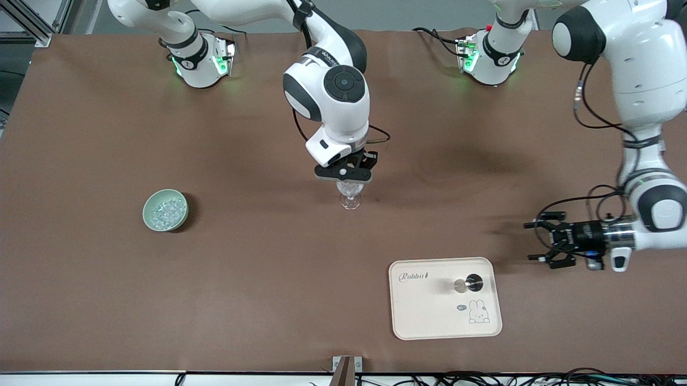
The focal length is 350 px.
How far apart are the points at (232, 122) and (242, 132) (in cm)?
5.2
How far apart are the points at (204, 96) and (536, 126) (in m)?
1.179
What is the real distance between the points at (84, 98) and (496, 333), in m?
1.586
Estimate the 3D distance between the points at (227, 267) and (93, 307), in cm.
39.5
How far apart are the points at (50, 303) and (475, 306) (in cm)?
123.2
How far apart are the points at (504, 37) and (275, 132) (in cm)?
79.3
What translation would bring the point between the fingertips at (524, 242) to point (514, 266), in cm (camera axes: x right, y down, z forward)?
2.7, 8.8, 10.9
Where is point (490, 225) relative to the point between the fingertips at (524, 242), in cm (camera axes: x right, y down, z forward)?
-2.6, -2.8, 15.3
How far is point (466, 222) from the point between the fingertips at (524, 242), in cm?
19.2
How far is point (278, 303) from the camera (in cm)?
102.8
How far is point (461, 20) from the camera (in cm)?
244.0
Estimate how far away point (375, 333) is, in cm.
99.0
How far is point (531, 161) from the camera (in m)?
1.168
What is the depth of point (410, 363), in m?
0.962
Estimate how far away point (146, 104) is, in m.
1.278
